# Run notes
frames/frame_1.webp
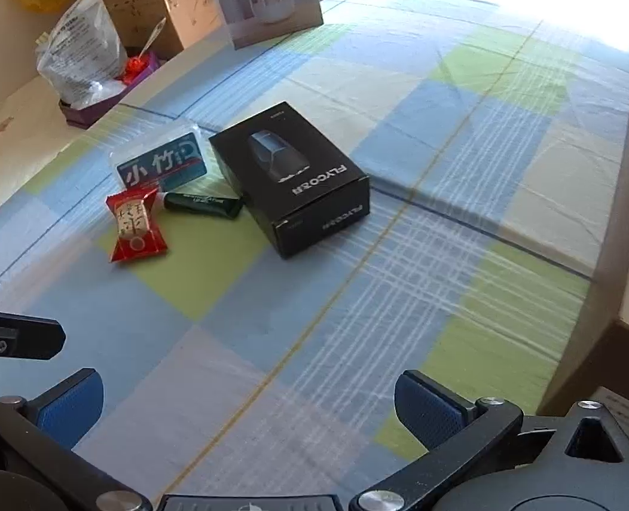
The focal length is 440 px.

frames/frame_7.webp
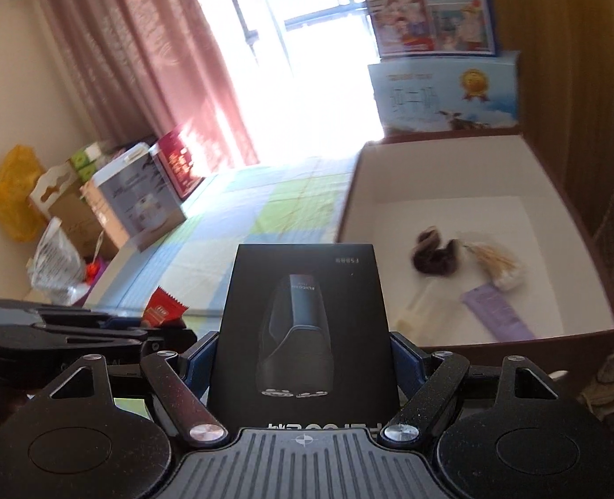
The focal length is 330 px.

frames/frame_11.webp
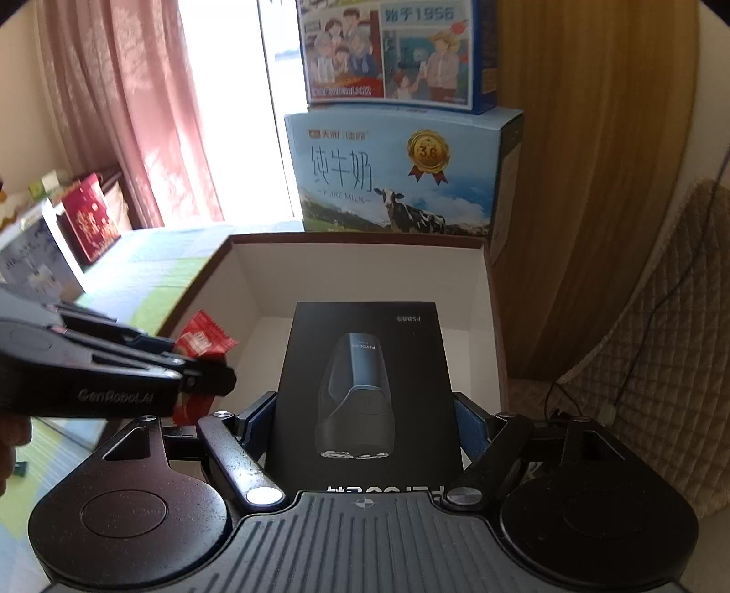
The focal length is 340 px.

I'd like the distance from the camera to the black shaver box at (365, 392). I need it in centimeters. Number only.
12.8
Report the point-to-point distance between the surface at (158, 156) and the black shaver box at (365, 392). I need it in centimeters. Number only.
167.0
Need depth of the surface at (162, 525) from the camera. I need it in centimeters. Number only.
4.3
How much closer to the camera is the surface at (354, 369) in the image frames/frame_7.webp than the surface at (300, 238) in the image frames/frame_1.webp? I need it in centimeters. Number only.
20.0
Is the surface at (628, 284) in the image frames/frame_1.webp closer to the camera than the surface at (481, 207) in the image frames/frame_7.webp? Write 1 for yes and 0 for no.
1
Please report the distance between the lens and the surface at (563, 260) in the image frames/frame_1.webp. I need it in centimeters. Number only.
29.1
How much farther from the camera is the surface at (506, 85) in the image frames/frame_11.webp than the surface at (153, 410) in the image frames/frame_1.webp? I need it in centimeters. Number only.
10.1
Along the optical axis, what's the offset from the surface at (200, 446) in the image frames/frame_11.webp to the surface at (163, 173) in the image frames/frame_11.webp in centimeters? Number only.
124.0
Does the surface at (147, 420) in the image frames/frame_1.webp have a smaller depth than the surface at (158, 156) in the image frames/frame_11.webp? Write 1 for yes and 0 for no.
1
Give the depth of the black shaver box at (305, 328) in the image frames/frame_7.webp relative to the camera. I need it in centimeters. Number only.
12.8
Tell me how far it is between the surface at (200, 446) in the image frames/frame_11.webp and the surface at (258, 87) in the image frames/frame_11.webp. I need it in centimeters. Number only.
159.4
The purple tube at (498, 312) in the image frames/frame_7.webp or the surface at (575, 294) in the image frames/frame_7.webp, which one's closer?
surface at (575, 294) in the image frames/frame_7.webp
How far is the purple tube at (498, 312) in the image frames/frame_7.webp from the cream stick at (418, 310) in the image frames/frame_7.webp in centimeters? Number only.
9.0
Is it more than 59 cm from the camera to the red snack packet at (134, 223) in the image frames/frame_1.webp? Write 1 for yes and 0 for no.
0
